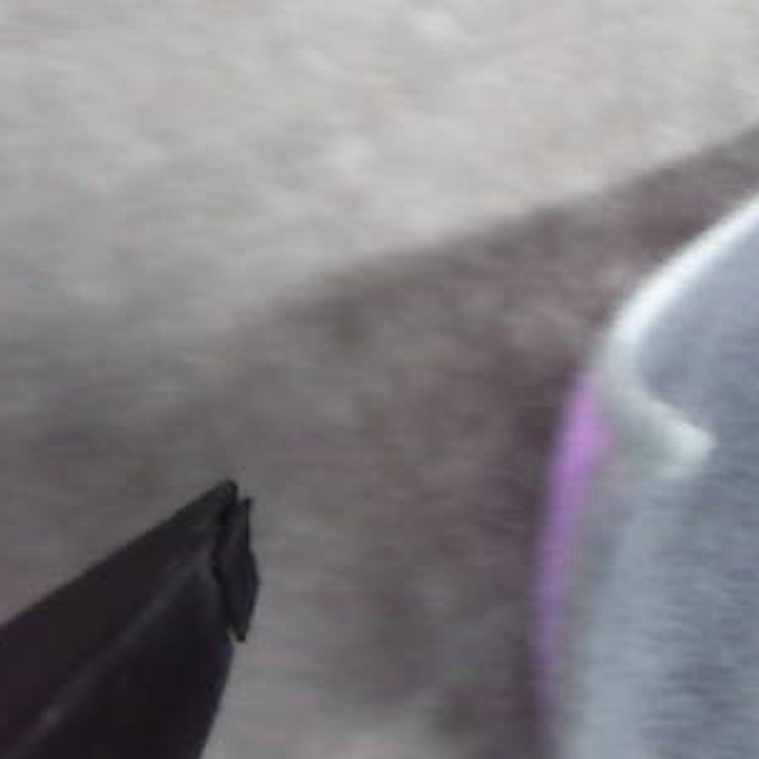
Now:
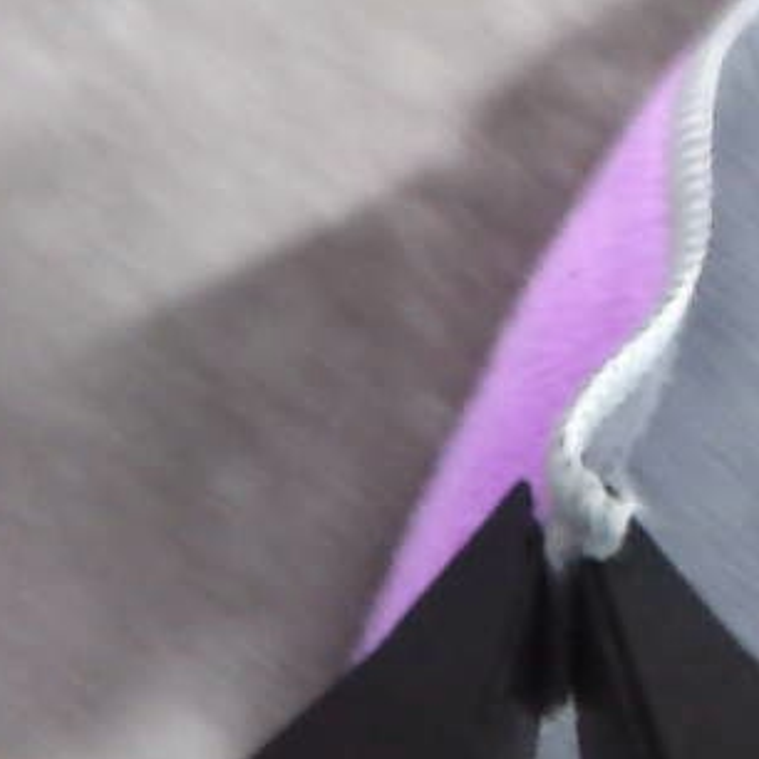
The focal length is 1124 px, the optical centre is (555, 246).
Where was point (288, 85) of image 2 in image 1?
[490, 220]
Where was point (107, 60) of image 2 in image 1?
[341, 201]
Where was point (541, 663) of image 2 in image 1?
on the gripper
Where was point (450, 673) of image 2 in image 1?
on the gripper
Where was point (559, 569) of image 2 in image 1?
on the gripper
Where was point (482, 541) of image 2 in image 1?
on the gripper
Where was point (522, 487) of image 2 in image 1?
on the gripper
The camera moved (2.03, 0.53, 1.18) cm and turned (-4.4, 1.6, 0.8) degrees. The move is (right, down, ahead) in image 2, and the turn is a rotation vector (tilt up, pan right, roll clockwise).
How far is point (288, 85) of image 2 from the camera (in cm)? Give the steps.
Match in image 1: (490, 220)
Lens distortion: small
Corrected for the turn = (490, 220) rotated by (4.4, -1.6, -0.8) degrees = (457, 134)
Parallax in x = 457 - 288 = 169 px
Pixels from centre = 457 - 555 = -98 px
Depth = (focal length * move right - pixels from centre * move ahead) / parallax = (1124 * 2.03 - (-98) * 1.18) / 169 = (2281.72 - (-115.64)) / 169 = 2397.36 / 169 = 14.2 cm
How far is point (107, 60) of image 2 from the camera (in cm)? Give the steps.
Match in image 1: (341, 201)
Lens distortion: small
Corrected for the turn = (341, 201) rotated by (4.4, -1.6, -0.8) degrees = (306, 117)
Parallax in x = 306 - 107 = 199 px
Pixels from centre = 306 - 555 = -249 px
Depth = (focal length * move right - pixels from centre * move ahead) / parallax = (1124 * 2.03 - (-249) * 1.18) / 199 = (2281.72 - (-293.82)) / 199 = 2575.54 / 199 = 12.9 cm
